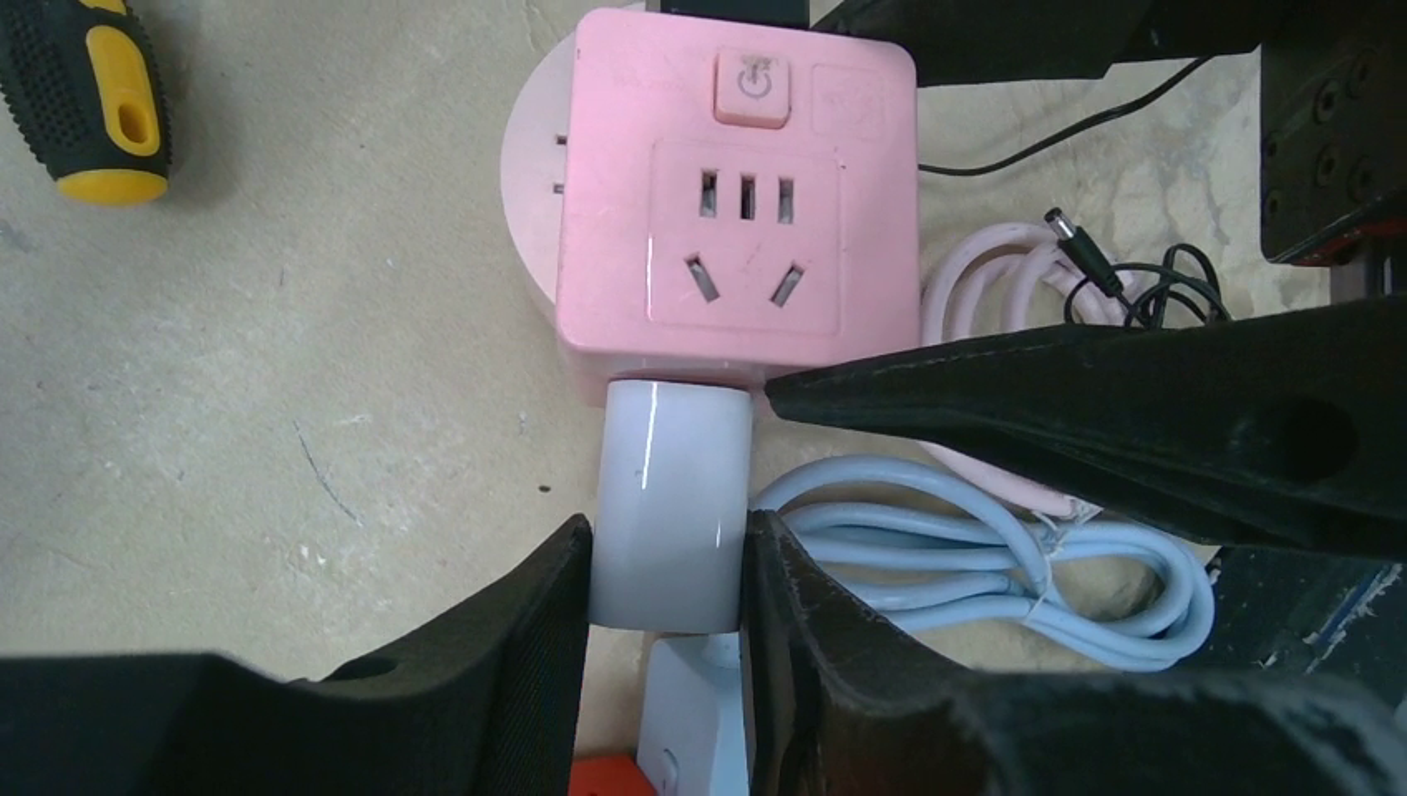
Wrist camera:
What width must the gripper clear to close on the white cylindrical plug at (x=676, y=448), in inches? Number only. 1.0
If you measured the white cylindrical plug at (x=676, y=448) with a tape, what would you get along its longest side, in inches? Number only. 1.6
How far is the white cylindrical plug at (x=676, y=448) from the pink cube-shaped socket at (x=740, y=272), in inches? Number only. 1.2
